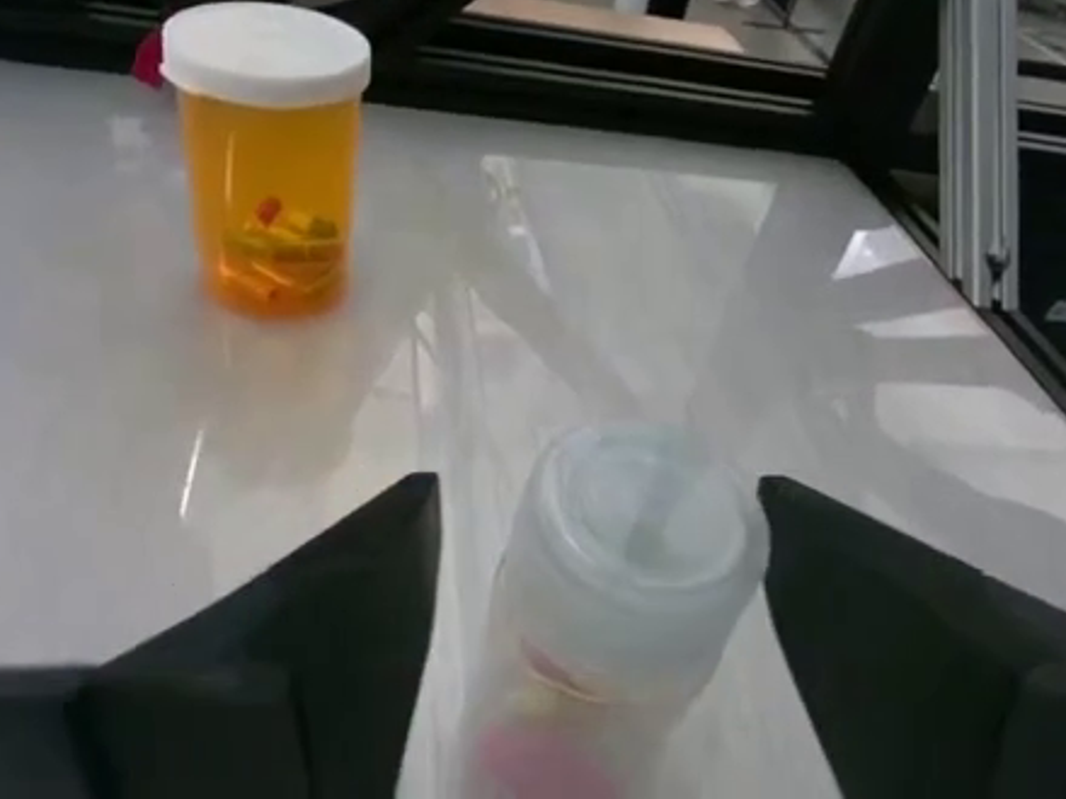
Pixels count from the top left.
Going by the photo, to move the white cap near [633, 567] to where the orange bottle is, would you go right or left?
Left.
Quick one: the orange bottle narrower than 2 cm?
No.
If the orange bottle stays put, does the white cap near [633, 567] need a nudge closer to the camera or farther from the camera to meet it?
Farther.
Regarding the picture, is the white cap near [633, 567] down or up from the orange bottle?
Down.
